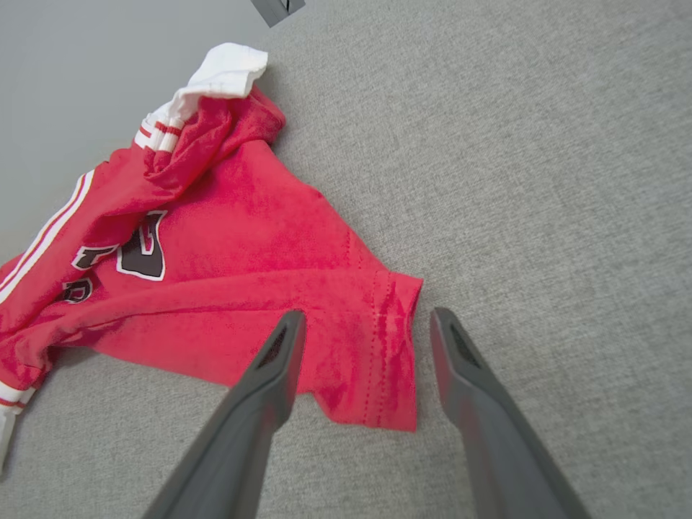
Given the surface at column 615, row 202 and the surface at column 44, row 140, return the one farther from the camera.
The surface at column 44, row 140, by depth.

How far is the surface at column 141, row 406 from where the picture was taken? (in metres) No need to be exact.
Estimated at 0.18 meters.

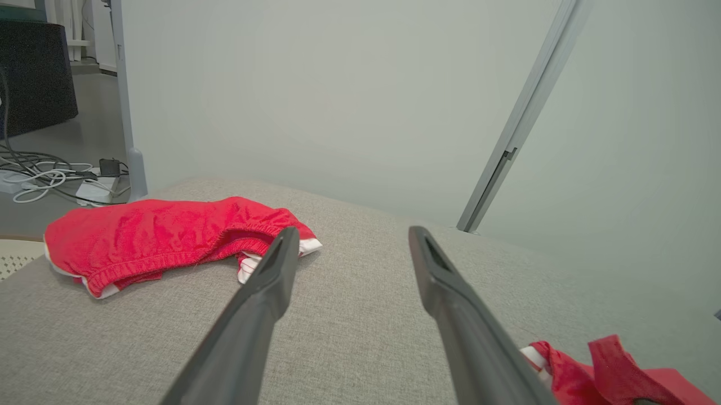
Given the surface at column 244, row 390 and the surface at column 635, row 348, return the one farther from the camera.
The surface at column 635, row 348, by depth.

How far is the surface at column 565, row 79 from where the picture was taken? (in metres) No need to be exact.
Estimated at 0.63 meters.

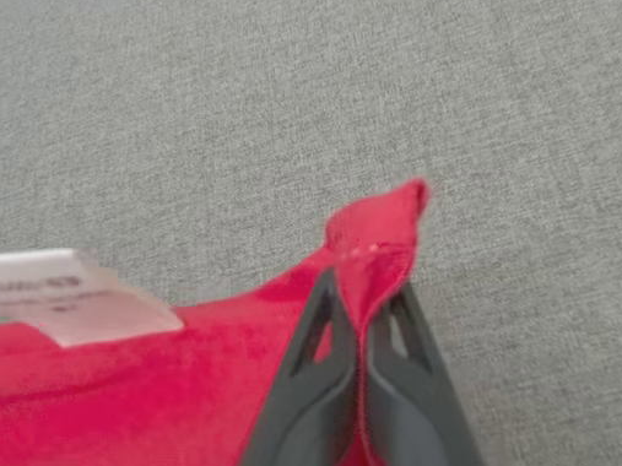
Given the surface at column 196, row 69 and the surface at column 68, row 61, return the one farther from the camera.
The surface at column 68, row 61, by depth.

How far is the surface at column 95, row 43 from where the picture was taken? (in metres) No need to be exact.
Estimated at 0.26 meters.

